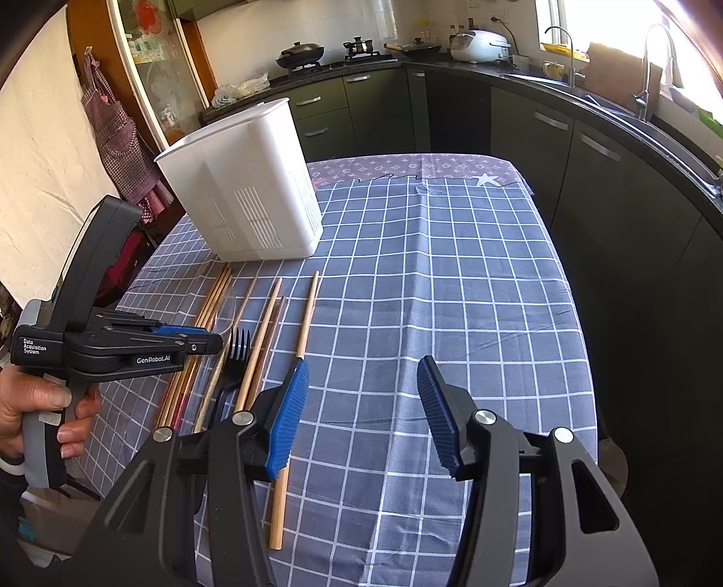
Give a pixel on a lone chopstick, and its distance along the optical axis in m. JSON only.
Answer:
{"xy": [307, 317], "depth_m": 0.238}

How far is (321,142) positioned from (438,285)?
5.635 ft

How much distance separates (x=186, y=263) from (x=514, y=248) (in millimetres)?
419

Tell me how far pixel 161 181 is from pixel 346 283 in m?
1.352

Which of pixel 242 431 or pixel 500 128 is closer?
pixel 242 431

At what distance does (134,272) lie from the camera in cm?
110.9

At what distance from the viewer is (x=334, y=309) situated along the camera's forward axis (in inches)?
9.53

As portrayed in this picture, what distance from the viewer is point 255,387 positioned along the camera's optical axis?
20.4 centimetres

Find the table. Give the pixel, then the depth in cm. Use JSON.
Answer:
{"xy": [451, 270], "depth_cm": 24.6}

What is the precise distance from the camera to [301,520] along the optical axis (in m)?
0.137

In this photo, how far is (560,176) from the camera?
581 mm

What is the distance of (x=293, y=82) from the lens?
125.4 centimetres

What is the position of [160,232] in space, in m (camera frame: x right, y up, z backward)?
(-1.130, 0.375, -1.259)

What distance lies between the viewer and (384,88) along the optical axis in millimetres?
1366

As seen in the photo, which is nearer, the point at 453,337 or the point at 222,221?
the point at 453,337

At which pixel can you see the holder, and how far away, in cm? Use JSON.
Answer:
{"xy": [243, 194], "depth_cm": 22.9}

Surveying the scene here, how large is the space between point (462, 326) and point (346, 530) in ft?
0.562

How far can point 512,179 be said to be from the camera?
0.329 m

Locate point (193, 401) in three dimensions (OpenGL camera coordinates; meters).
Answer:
(-0.150, -0.093, -0.207)

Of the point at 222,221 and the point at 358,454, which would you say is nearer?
the point at 358,454
